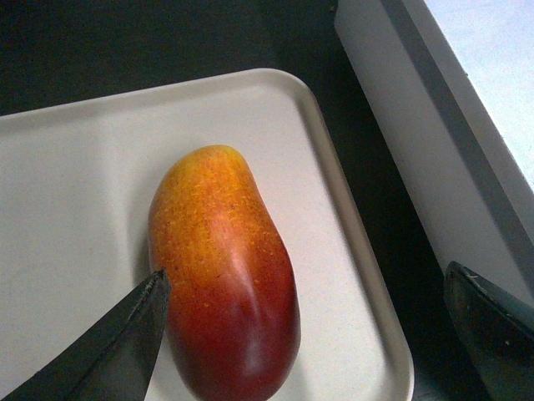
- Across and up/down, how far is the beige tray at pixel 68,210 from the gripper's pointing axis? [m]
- The gripper should go 0.13 metres left and 0.03 metres down.
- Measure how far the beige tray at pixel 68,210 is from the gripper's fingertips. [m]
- It measures 0.16 metres.
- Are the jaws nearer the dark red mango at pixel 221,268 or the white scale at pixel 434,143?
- Should be the dark red mango.
